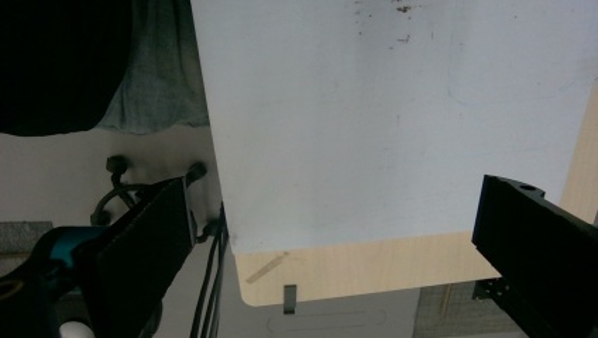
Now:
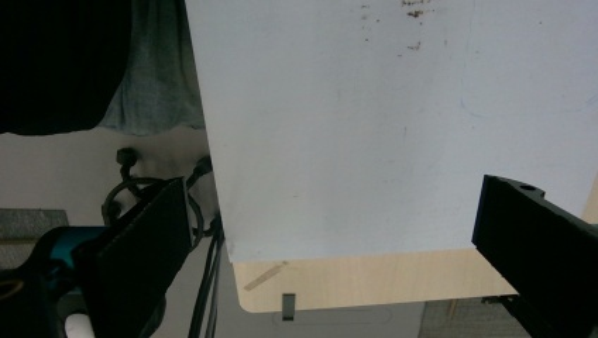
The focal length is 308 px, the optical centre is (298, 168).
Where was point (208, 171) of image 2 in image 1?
[200, 176]
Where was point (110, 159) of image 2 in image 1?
[100, 168]
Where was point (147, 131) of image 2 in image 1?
[146, 130]
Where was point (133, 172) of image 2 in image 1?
[123, 179]
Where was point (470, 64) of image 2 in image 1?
[455, 55]
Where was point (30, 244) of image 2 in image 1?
[14, 258]
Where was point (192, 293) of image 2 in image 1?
[185, 303]
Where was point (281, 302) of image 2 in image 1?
[282, 294]
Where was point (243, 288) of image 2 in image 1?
[245, 281]
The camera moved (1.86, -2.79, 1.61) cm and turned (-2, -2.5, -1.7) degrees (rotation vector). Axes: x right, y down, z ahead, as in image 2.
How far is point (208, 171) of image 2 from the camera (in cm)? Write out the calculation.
Match in image 1: (200, 176)
Lens distortion: small
Corrected for the turn = (200, 176) rotated by (2, 2.5, 1.7) degrees = (215, 163)
Disparity in y = 163 − 171 = -8 px, too small to triangulate
Estimated depth ≈ 106.9 cm
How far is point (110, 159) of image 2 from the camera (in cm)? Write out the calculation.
Match in image 1: (100, 168)
Lens distortion: small
Corrected for the turn = (100, 168) rotated by (2, 2.5, 1.7) degrees = (119, 152)
Disparity in x = 119 − 110 = 9 px, too small to triangulate
Estimated depth ≈ 107.8 cm
